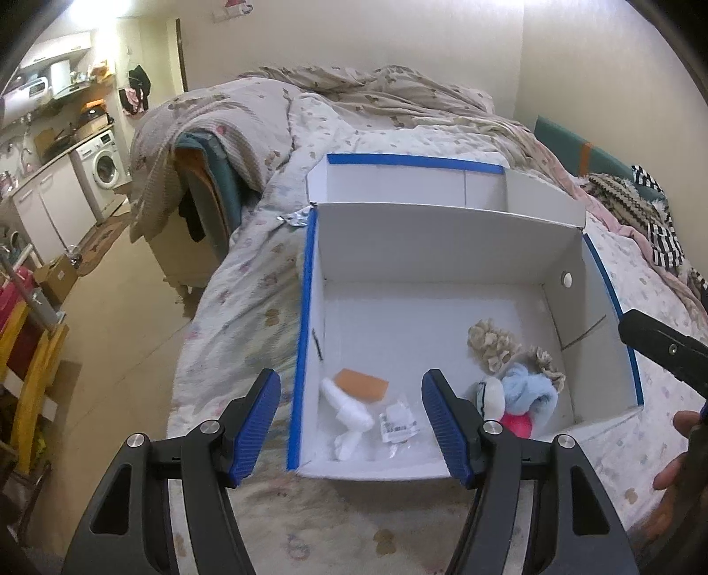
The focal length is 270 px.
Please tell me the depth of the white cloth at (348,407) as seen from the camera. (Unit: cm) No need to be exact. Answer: It's 24 centimetres away.
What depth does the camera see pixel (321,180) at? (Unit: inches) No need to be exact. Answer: Its depth is about 14 inches.
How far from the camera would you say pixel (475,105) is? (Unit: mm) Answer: It's about 1033 millimetres away.
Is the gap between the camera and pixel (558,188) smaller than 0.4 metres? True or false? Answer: false
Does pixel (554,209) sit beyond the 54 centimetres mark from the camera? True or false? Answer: false
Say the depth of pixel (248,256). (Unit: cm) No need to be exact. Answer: Roughly 41 centimetres.
